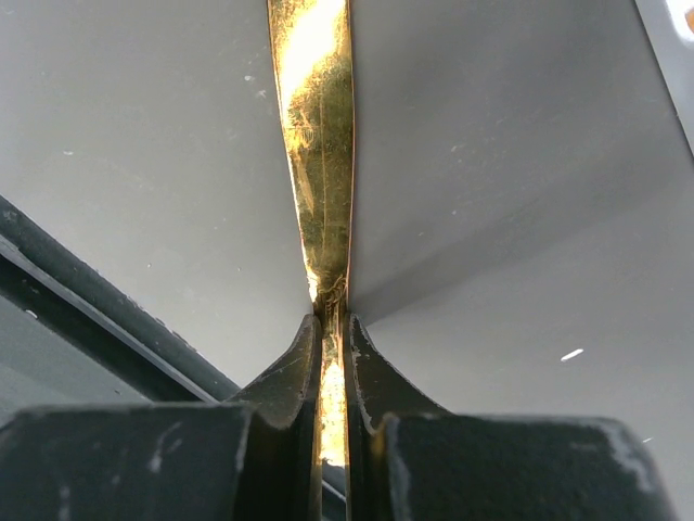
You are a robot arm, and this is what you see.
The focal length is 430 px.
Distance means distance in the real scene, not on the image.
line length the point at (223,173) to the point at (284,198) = 0.018 m.
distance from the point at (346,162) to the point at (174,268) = 0.071 m.
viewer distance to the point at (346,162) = 0.113 m.
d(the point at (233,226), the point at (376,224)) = 0.044 m.
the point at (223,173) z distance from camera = 0.120 m.
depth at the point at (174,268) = 0.143 m.
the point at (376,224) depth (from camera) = 0.125 m.
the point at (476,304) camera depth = 0.139 m.
